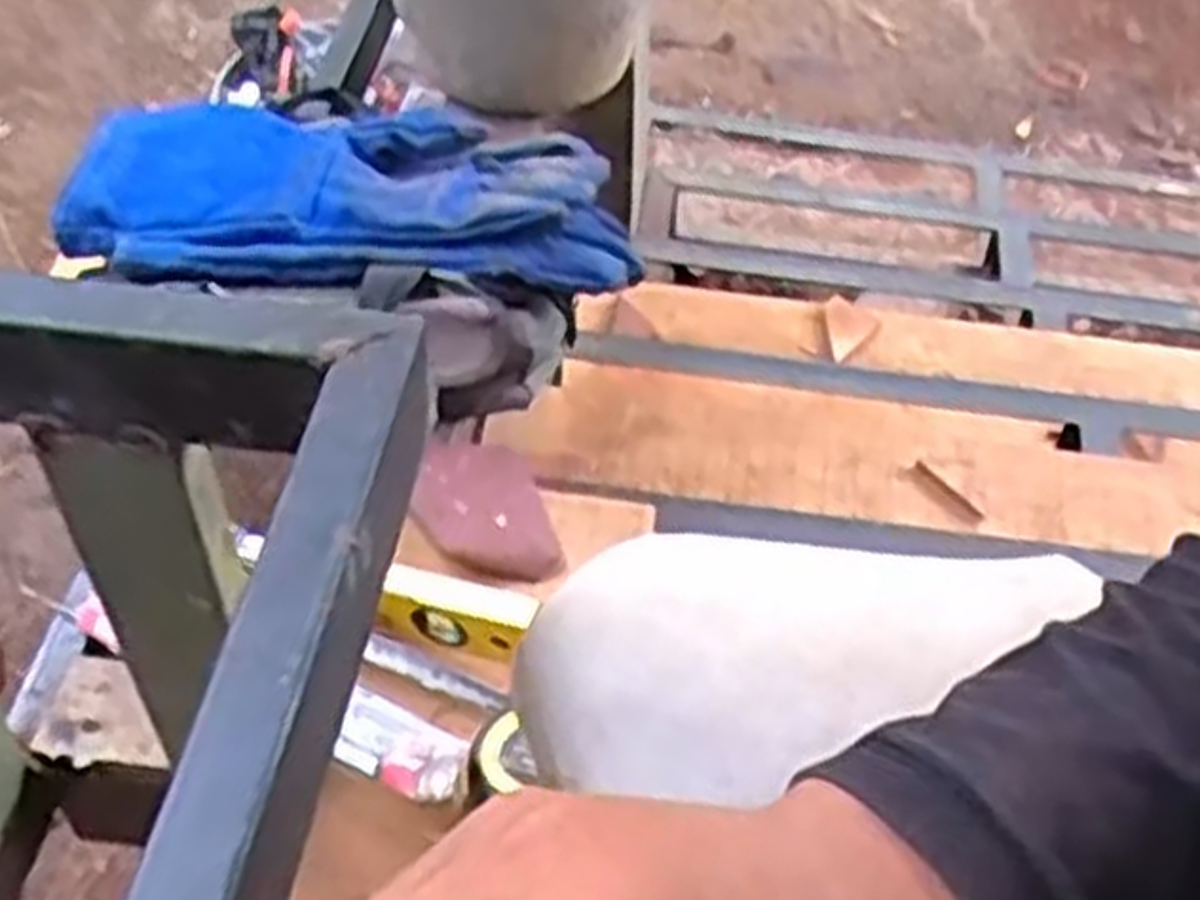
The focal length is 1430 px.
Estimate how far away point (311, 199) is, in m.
0.97
